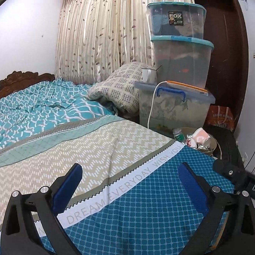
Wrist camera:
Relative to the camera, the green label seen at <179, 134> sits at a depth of 490 mm.
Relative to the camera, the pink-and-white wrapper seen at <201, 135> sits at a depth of 484 mm.
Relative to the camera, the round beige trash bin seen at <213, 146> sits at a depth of 448 mm.
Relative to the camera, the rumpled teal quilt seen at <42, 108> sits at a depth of 935 mm.
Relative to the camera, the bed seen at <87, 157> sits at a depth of 376 mm.
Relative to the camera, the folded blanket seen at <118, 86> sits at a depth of 767 mm.
